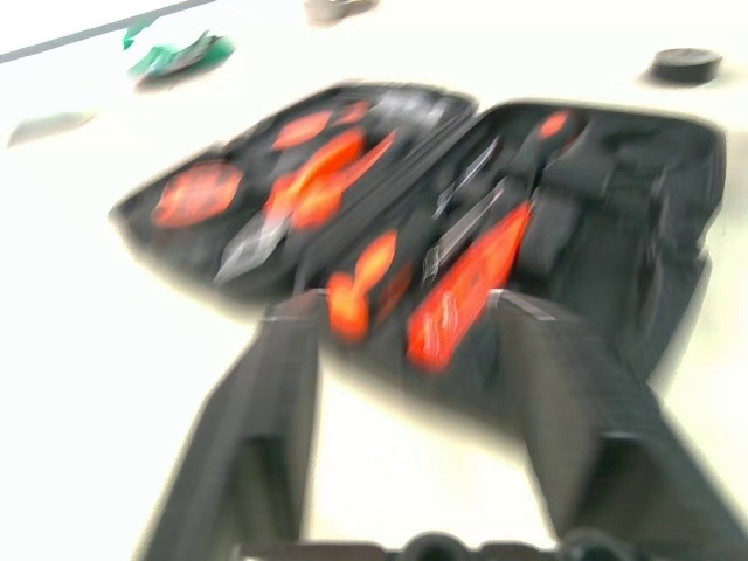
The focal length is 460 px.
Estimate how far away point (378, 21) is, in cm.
64.9
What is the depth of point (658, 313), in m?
0.16
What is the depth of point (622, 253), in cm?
20.4
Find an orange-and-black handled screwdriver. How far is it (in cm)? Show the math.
Pixel: (369, 285)
Edge pixels: (361, 250), (405, 291)
Span in pixels = √((405 − 361)² + (291 − 250)²) = 60 px
True span ≈ 2.7 cm
Depth = focal length × true span / span in pixels = 460 × 2.7 / 60 = 20.7 cm
